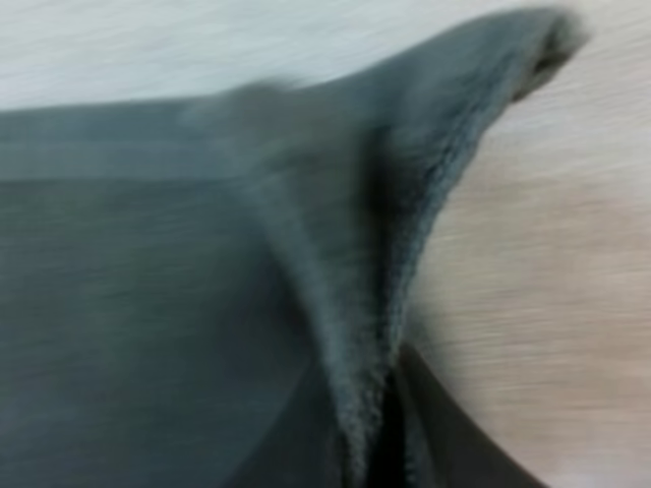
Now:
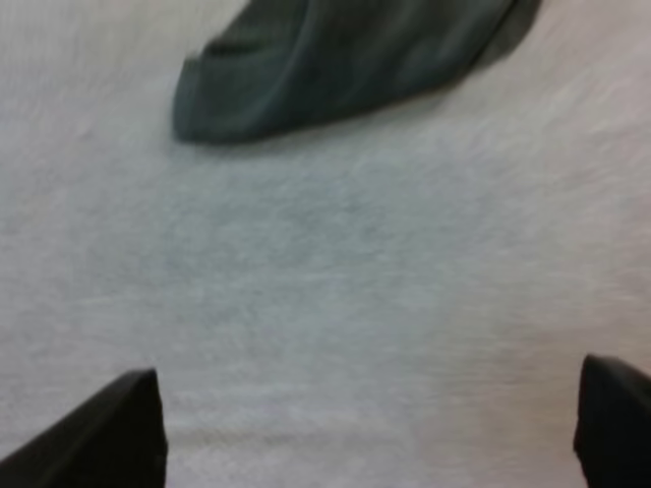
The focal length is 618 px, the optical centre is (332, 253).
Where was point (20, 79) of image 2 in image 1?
out of view
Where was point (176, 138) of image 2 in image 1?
out of view
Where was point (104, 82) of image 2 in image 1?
out of view
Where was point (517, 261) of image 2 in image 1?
out of view
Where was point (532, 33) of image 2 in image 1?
out of view
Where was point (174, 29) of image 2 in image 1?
out of view
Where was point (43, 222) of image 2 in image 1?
out of view
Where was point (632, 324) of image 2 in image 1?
out of view
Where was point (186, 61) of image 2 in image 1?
out of view
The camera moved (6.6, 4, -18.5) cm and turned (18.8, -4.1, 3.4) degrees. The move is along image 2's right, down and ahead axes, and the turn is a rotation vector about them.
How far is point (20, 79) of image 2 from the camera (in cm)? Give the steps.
In image 1: out of view, so can't triangulate
Depth by eye ~ 46.2 cm
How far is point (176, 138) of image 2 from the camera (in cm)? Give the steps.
In image 1: out of view, so can't triangulate
Depth by eye ~ 42.1 cm
